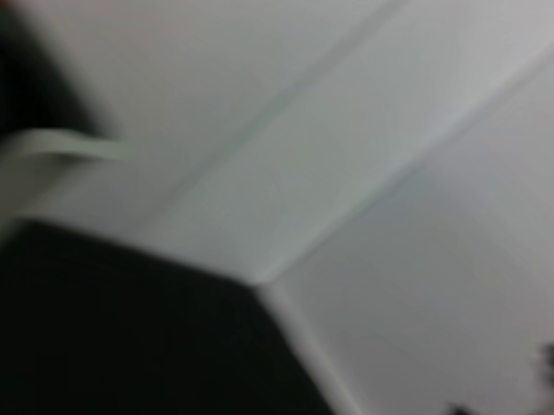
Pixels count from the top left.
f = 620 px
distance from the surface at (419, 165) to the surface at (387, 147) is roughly 0.105 m
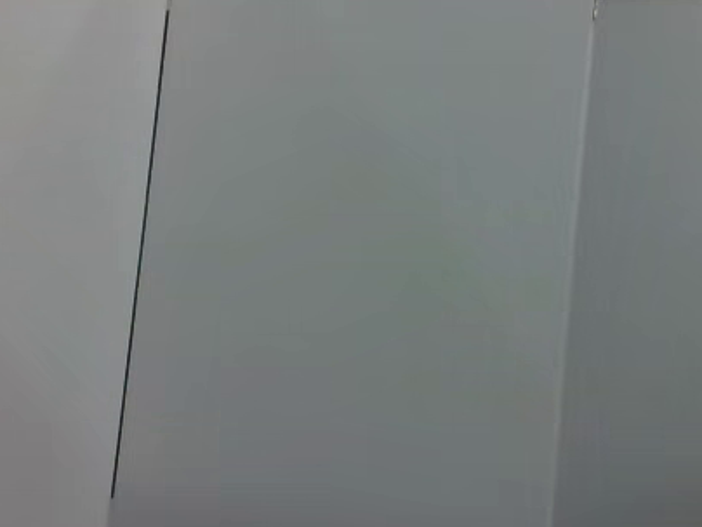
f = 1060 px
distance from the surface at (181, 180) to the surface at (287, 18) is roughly 0.169 m
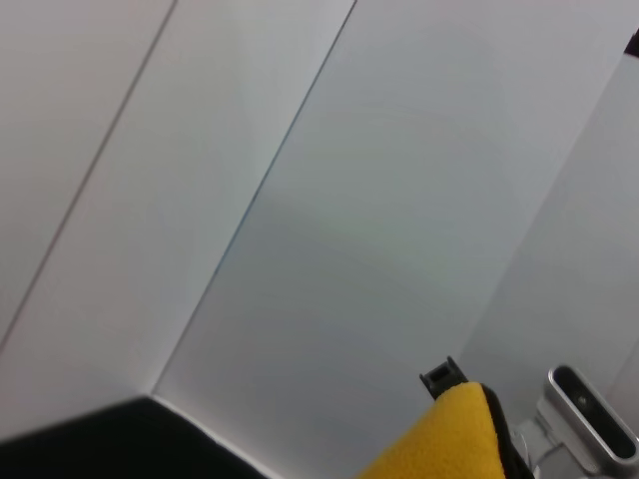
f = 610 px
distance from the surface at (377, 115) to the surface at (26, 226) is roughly 0.535 m
